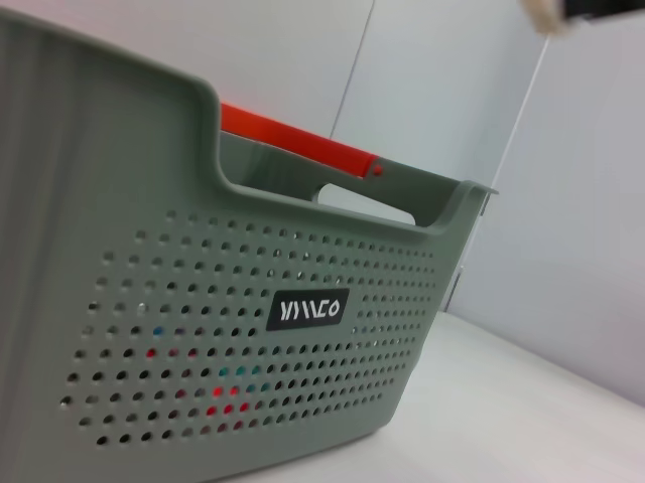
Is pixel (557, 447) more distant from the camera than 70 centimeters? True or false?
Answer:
False.
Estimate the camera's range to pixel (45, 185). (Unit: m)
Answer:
0.209 meters.
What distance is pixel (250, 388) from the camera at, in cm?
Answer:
30.9 centimeters.
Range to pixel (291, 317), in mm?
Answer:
312 millimeters.
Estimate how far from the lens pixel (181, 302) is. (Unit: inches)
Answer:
10.3 inches.
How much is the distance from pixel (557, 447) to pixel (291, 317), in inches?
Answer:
14.1 inches.
